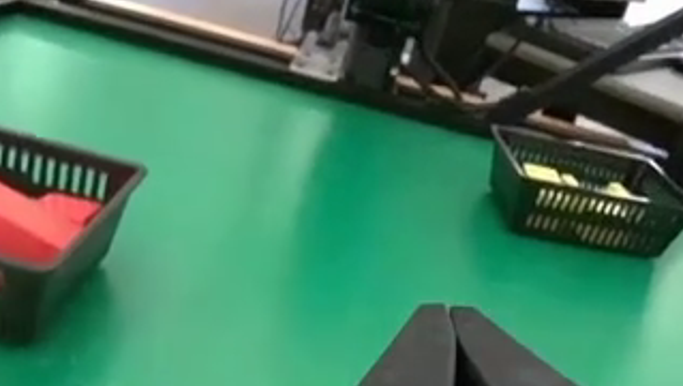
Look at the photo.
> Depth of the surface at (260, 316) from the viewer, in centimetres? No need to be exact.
37 cm.
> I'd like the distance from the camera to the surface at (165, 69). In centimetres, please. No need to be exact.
69 cm.
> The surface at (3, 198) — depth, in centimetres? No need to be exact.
33 cm.
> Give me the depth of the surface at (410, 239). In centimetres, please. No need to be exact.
49 cm.
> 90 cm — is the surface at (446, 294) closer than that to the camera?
Yes.
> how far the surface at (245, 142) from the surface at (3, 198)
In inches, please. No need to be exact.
10 in.
